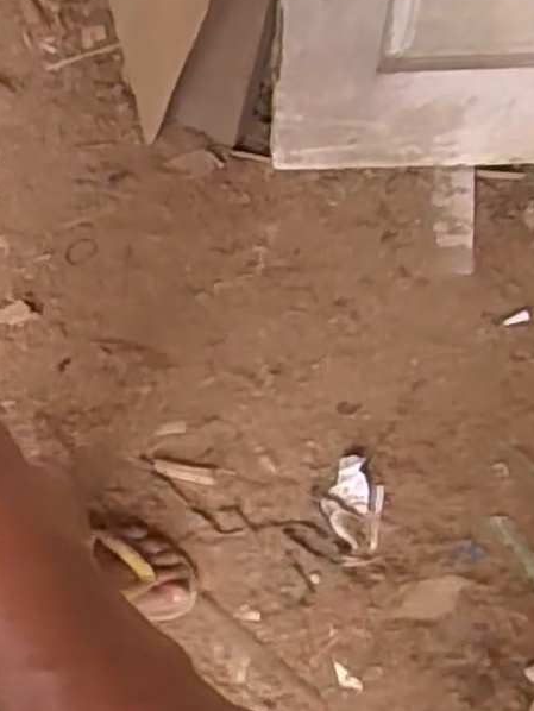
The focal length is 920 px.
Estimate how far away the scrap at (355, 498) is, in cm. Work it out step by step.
Edges: (364, 455), (350, 552)
Physical size ≈ 12.2 cm
Apparent size = √((364 − 350)² + (552 − 455)²) = 98 px
Depth = focal length × physical size / apparent size = 920 × 12.2 / 98 = 114.5 cm
